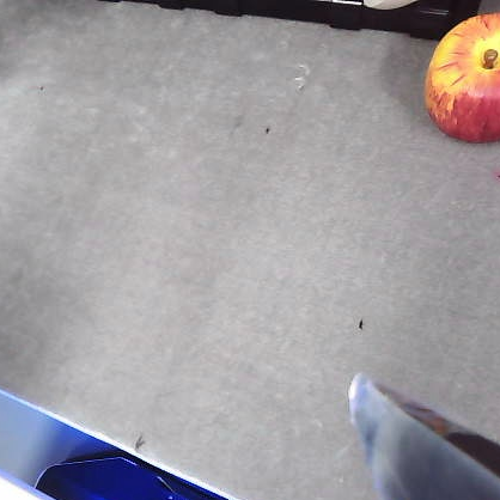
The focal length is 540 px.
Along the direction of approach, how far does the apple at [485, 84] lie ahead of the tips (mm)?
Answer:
Approximately 237mm.
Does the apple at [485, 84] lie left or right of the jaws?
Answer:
It's right for the apple at [485, 84].
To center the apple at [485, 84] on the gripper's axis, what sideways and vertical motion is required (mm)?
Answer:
It's 192mm right and 67mm up.
